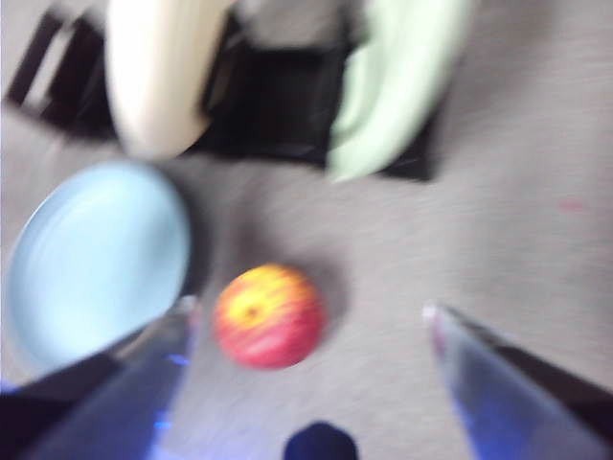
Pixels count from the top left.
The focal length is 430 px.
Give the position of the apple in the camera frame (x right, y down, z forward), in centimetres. -2.8, 5.7, 27.6
